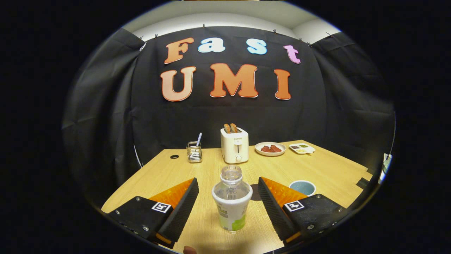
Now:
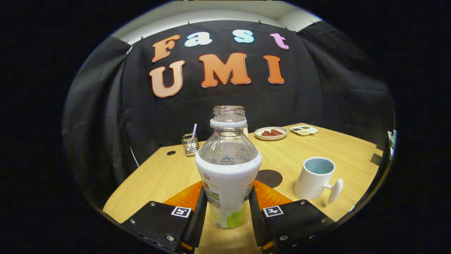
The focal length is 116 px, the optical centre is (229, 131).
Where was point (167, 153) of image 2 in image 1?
[170, 157]
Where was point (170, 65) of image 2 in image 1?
[182, 70]
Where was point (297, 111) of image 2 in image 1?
[299, 127]
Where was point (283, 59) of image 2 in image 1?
[292, 74]
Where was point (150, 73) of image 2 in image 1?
[161, 75]
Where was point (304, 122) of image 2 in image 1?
[304, 139]
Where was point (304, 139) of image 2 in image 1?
[300, 158]
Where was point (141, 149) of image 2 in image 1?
[144, 147]
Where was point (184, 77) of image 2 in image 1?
[194, 84]
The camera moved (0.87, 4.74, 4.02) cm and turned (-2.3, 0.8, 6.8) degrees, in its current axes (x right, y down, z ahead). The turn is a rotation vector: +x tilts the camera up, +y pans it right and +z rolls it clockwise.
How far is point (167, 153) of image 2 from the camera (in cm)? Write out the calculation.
Match in image 1: (170, 157)
Lens distortion: too large to triangulate
Estimated depth ≈ 58.5 cm
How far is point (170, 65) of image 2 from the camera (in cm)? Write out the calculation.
Match in image 1: (182, 70)
Lens distortion: too large to triangulate
Estimated depth ≈ 61.9 cm
